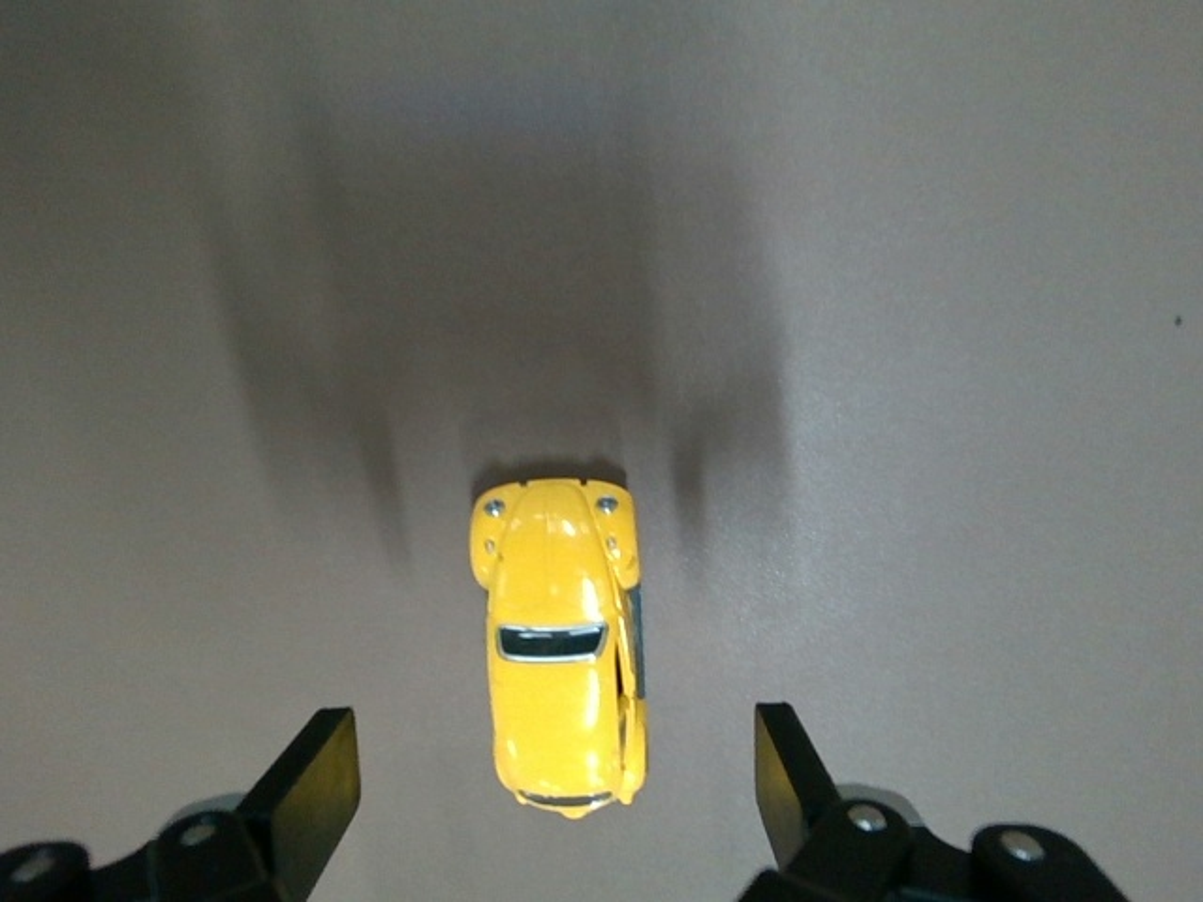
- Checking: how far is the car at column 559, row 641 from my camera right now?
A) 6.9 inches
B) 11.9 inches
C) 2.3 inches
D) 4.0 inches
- A
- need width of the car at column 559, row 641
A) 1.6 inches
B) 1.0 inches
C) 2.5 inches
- A
